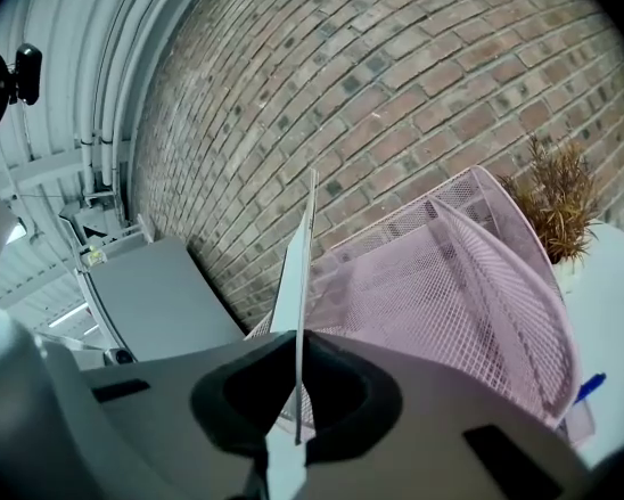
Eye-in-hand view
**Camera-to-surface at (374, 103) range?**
Roughly 0.304 m.

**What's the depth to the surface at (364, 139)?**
Roughly 0.348 m.

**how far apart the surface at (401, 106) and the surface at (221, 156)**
Roughly 0.583 m.

